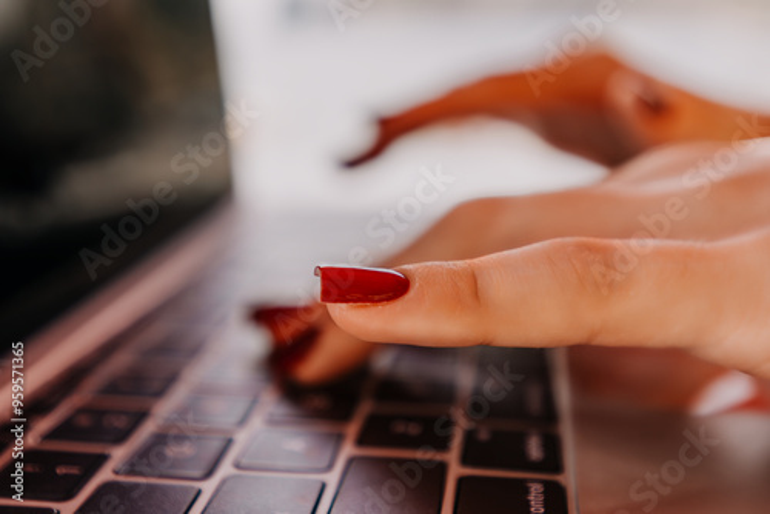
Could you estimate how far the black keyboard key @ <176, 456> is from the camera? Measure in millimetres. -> 163 millimetres.
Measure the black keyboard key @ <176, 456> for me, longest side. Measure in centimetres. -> 1.7 centimetres.
